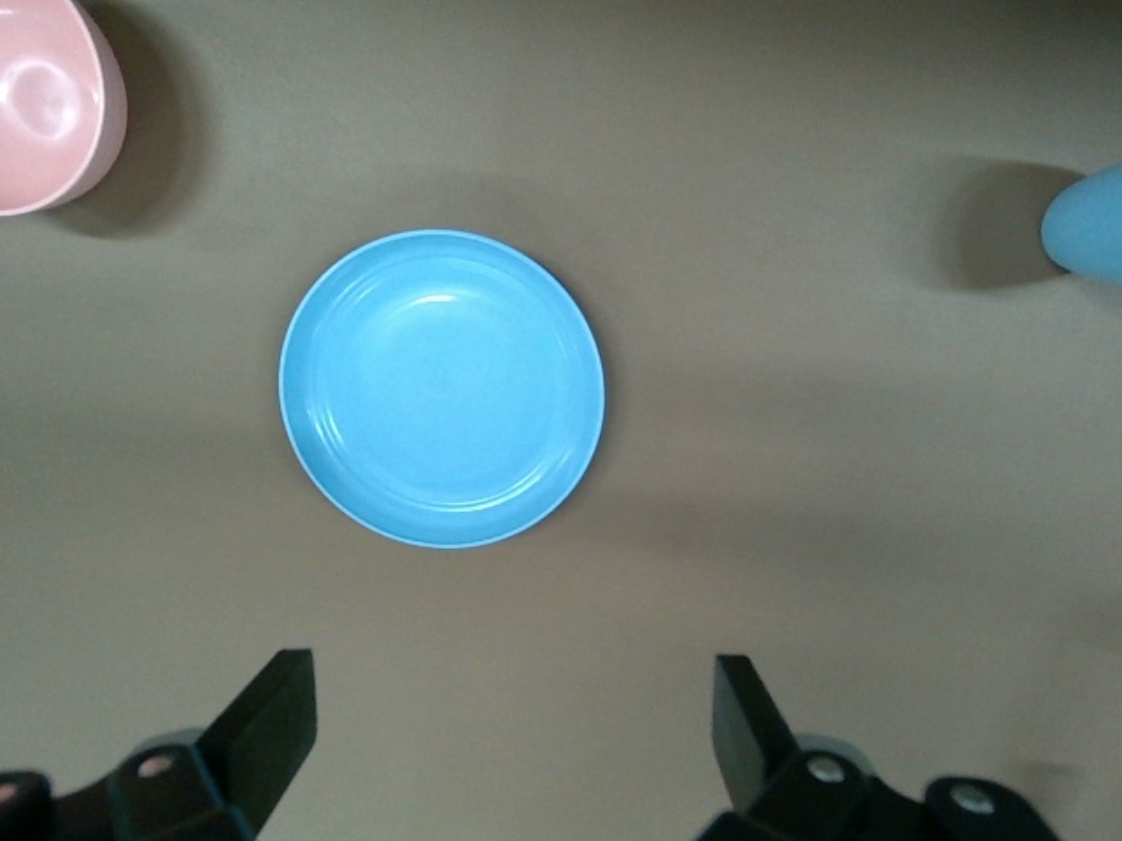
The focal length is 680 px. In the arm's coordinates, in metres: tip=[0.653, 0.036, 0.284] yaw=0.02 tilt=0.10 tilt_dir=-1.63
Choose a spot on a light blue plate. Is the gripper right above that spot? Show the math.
Light blue plate: at (440, 389)
Spot straight below the gripper: (547, 425)
Offset right in the image ≈ -0.068 m
Offset up in the image ≈ 0.023 m
Image right, in the arm's axes = (cos(yaw), sin(yaw)) = (cos(0.02), sin(0.02)) = (1.000, 0.020)
Image up, in the arm's axes = (-sin(yaw), cos(yaw)) = (-0.020, 1.000)
Move = offset right * image right + offset up * image up = -0.068 * (1.000, 0.020) + 0.023 * (-0.020, 1.000) = (-0.068, 0.022) m
Target = tip + move = (0.653, 0.036) + (-0.068, 0.022) = (0.585, 0.058) m
Length of the move = sqrt((-0.068)^2 + 0.022^2) = 0.071 m
Lined up (within 0.02 m)? 0.071 >= 0.02, so no
